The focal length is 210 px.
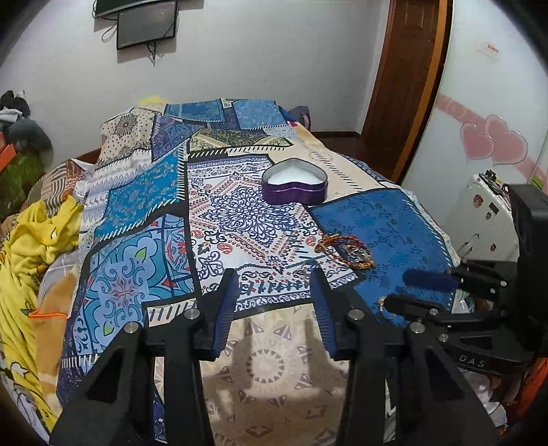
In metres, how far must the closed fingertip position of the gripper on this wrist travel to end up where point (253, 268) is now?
0.08

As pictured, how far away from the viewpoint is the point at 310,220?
29.1cm

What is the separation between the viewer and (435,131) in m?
0.88

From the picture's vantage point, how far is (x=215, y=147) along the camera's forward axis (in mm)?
426

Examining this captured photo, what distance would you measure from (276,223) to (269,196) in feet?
0.16

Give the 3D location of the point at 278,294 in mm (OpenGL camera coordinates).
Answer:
(4, -69, -192)

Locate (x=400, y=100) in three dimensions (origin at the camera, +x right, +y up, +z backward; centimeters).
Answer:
(118.7, 113.9, -148.8)

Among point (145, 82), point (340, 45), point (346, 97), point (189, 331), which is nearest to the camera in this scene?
point (189, 331)

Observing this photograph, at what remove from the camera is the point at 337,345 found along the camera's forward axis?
60mm

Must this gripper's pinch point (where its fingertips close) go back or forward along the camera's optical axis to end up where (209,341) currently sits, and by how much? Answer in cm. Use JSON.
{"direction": "back", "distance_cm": 6.6}

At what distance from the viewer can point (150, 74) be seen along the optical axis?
3.220 feet

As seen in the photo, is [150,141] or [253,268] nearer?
[253,268]

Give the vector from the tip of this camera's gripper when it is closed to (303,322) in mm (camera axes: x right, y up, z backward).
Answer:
(25, -53, -37)

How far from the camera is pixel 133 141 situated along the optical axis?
0.51 meters

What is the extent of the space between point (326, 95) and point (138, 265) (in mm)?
2062

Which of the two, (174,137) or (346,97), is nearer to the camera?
(174,137)

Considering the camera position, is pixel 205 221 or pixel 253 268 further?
pixel 205 221

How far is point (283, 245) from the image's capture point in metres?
0.26

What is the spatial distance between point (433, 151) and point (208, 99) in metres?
1.56

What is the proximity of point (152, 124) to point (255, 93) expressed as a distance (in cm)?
116.5

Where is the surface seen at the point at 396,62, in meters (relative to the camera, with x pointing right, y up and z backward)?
(1.170, 1.526, -1.333)

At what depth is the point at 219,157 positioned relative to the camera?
0.41m

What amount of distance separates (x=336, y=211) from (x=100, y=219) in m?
0.51

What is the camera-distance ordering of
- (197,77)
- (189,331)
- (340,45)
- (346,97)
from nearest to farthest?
(189,331) < (197,77) < (340,45) < (346,97)

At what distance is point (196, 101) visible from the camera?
129.3 cm

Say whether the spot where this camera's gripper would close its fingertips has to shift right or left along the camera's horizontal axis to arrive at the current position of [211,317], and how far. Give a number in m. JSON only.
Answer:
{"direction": "left", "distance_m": 0.025}

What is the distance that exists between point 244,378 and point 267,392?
0.02 meters
